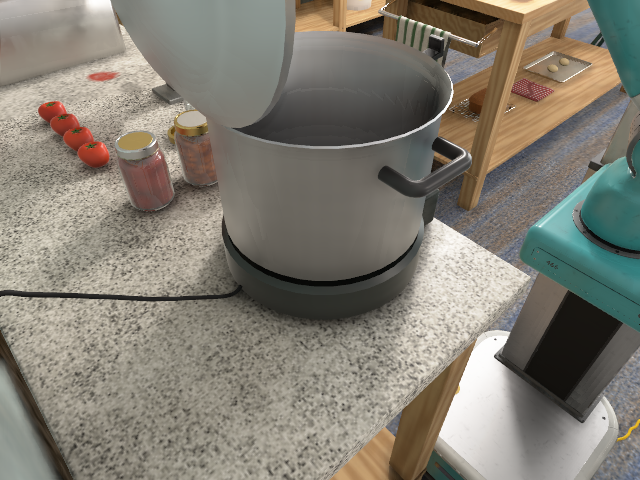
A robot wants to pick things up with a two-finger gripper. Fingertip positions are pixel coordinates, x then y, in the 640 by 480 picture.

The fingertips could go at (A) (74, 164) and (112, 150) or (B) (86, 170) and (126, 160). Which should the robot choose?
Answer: A

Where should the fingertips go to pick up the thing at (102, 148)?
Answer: [[75, 165], [115, 154]]

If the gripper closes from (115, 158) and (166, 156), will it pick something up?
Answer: Yes

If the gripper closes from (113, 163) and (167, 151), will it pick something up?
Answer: Yes

